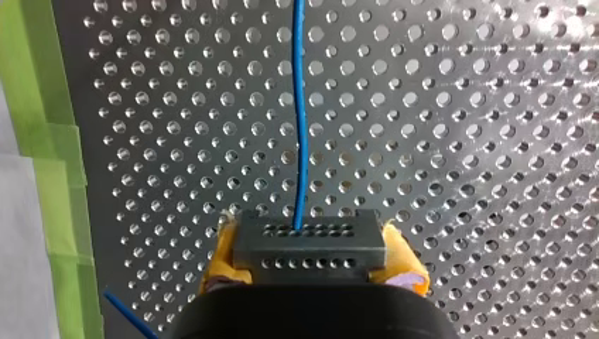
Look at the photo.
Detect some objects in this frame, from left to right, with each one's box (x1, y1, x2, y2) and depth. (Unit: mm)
white paper sheet: [0, 155, 59, 339], 375 mm
white paper sheet: [0, 82, 18, 155], 320 mm
green masking tape: [0, 0, 103, 339], 300 mm

